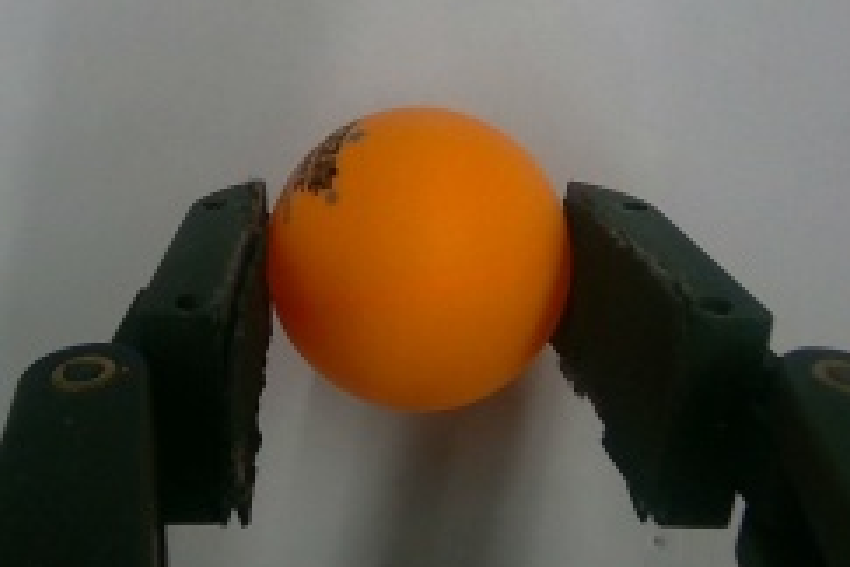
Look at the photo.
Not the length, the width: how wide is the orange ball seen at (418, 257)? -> ~3.4 cm
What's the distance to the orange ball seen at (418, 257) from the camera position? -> ~7.6 cm
